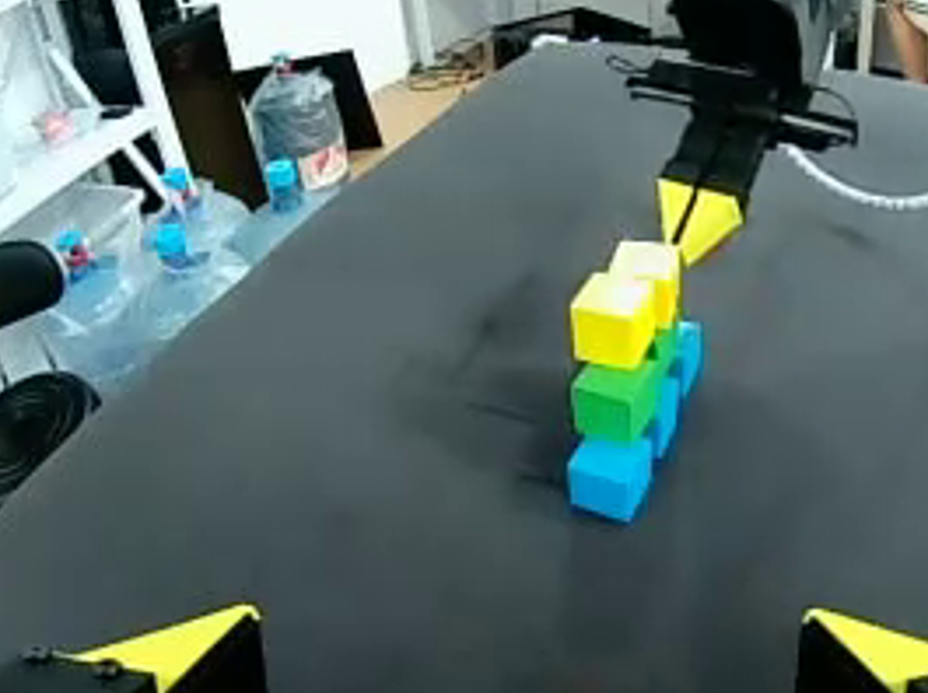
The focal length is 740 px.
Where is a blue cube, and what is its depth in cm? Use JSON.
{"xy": [607, 477], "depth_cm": 32.6}
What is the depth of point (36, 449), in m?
1.007
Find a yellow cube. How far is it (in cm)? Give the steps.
Position in the image: (614, 309)
Endpoints: (614, 274), (614, 365)
Size in pixels = 365 - 274 = 91 px
Physical size: about 4.2 cm
Depth = focal length * physical size / size in pixels = 740 * 4.2 / 91 = 34.2 cm
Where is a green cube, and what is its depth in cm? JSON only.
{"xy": [614, 404], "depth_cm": 32.4}
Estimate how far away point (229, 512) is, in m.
0.365
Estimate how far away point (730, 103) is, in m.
0.379
